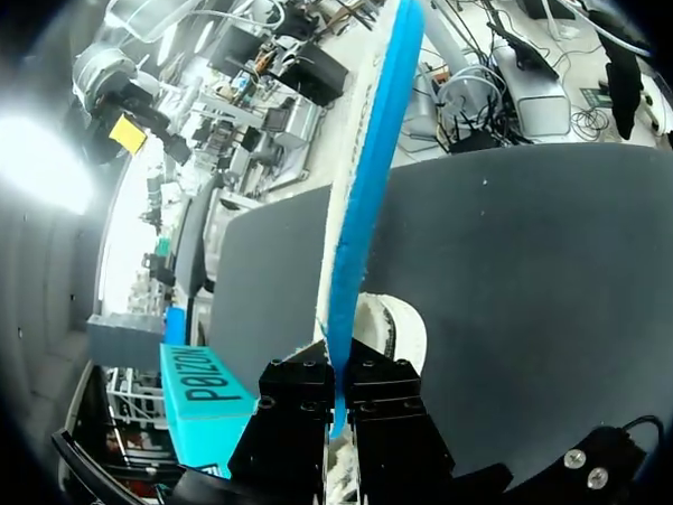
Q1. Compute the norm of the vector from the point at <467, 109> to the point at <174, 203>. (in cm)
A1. around 512.1 centimetres

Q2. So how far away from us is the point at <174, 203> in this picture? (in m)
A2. around 4.008 metres

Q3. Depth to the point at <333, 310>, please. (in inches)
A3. around 3.2 inches

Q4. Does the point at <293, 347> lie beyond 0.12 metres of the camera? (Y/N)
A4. Y

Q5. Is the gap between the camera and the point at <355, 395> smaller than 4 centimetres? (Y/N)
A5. N

